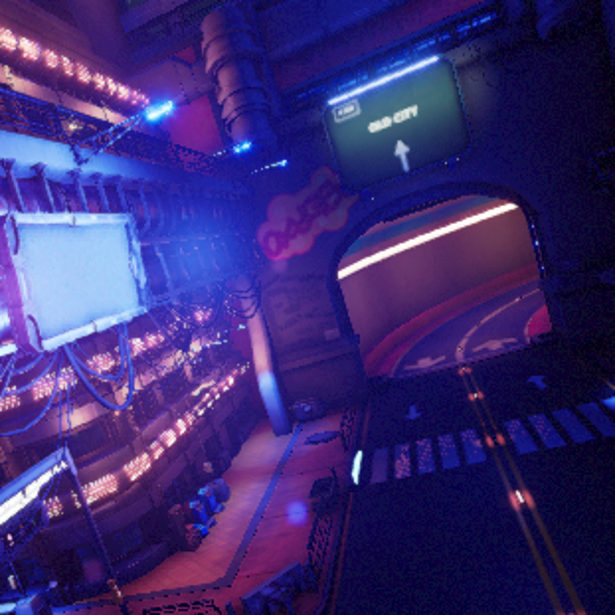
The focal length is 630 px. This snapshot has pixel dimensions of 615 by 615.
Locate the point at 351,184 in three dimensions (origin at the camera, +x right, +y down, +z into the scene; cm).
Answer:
(230, -726, 4138)

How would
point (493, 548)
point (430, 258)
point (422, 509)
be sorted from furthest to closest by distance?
point (430, 258) > point (422, 509) > point (493, 548)

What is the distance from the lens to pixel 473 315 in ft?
210

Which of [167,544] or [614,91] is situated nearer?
[167,544]

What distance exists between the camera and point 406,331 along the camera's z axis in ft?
205

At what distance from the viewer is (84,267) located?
16.5 metres

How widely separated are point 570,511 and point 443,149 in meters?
24.3

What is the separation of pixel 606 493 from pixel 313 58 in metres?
31.7

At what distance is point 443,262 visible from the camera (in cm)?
7056

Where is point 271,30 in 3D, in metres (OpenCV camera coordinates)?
(-2.67, -17.12, 42.88)

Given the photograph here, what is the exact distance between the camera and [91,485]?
23651 mm

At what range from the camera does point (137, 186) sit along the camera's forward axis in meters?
23.3

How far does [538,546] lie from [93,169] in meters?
18.1

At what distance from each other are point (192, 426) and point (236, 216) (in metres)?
12.7

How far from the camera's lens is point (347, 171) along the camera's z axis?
41328 millimetres

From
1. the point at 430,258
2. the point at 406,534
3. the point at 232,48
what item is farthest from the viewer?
the point at 430,258

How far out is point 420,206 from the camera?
4721 cm

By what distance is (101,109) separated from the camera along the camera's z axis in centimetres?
3465

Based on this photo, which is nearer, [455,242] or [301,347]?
[301,347]

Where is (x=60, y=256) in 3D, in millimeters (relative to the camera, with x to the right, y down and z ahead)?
(-6207, -1279, 15328)

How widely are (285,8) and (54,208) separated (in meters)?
30.9

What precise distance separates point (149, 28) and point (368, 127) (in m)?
23.0
